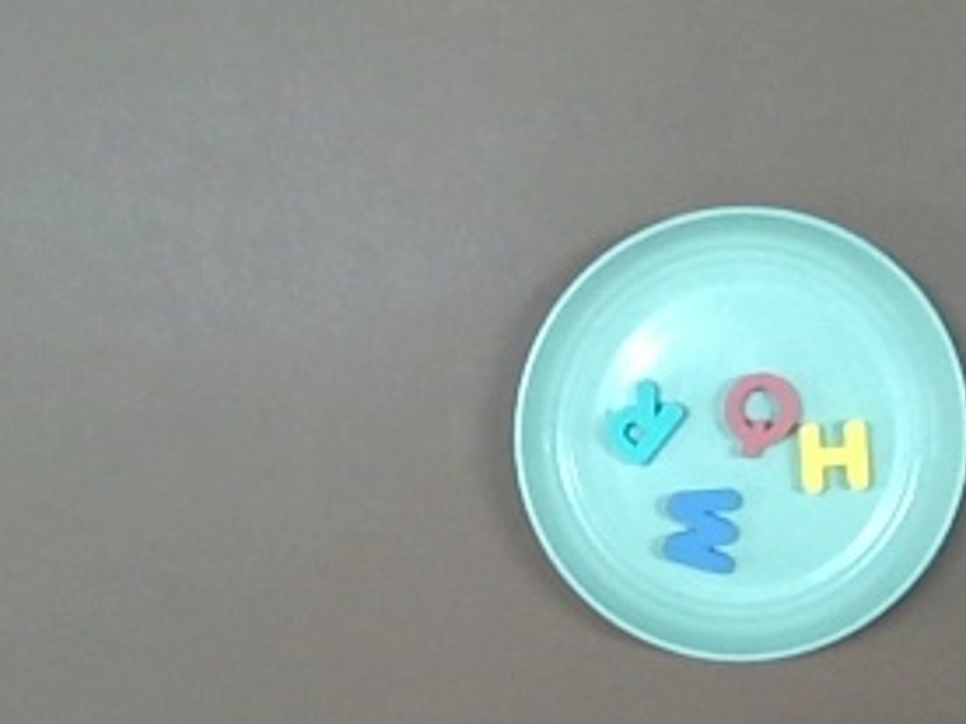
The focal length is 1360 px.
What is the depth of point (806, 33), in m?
0.598
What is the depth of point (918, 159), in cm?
60.3
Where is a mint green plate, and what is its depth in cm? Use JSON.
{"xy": [705, 302], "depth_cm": 61.0}
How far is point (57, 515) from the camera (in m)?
0.646
